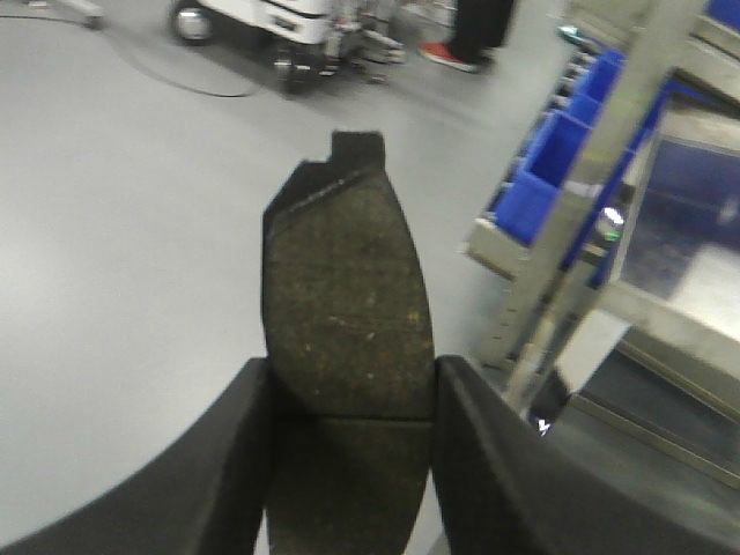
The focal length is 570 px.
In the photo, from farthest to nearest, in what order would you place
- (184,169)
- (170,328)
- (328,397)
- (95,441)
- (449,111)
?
(449,111)
(184,169)
(170,328)
(95,441)
(328,397)

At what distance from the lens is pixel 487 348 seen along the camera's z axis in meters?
1.41

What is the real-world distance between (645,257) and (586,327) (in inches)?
3.56

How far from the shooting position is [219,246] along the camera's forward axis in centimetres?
160.8

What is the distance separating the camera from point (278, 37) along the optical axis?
2.27m

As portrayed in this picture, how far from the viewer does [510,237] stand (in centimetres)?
122.7

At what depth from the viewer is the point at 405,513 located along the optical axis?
11.5cm

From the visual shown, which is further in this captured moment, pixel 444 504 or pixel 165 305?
pixel 165 305

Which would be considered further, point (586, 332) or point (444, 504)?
point (586, 332)

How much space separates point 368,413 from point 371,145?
54 mm

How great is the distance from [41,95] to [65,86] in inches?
3.83

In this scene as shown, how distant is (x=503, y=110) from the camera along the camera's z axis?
2.56 m

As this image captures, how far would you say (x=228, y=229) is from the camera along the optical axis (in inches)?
65.67

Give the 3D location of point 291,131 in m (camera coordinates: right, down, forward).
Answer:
(-0.239, -0.450, 2.120)

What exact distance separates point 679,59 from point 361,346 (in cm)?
94.0

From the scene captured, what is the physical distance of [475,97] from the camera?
260.3cm

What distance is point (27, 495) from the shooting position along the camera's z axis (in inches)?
41.22

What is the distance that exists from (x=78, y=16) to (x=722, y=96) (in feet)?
8.16

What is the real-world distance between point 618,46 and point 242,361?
3.286 feet

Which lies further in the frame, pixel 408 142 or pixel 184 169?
pixel 408 142

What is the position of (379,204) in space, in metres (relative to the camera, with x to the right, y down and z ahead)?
(0.005, -0.009, 0.111)

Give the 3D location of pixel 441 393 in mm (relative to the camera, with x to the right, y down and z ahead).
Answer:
(16, 27, 108)

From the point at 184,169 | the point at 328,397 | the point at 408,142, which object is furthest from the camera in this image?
the point at 408,142
